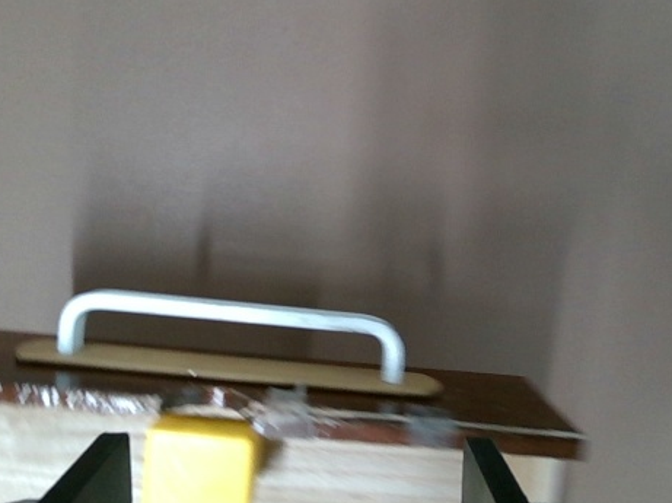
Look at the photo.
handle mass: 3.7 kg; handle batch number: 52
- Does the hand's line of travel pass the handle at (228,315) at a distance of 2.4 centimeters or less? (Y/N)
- N
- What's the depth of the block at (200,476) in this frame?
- It's 26.5 centimeters away.
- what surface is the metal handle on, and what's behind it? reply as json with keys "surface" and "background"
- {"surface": "dark brown top", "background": "plain greyish wall"}
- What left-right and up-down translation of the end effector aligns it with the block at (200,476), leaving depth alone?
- 5.3 centimeters left and 5.9 centimeters down, then it's aligned.
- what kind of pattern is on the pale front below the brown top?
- faint wood-grain streaks
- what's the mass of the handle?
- the handle's mass is 3.7 kg.
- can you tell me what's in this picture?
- a silvery bar handle on a tan base strip sits on a dark brown surface, with a yellow block in front, a plain wall behind and the gripper's dark fingers at the bottom edge.
